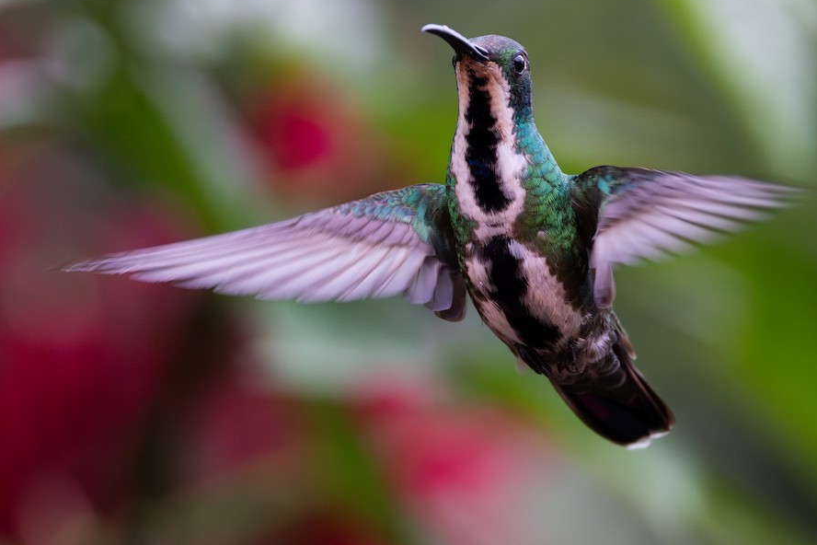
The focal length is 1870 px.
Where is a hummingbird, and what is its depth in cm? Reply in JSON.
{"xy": [491, 246], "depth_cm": 35.9}
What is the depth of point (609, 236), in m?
0.386
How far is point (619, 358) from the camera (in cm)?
40.4
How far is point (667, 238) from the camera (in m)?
0.381
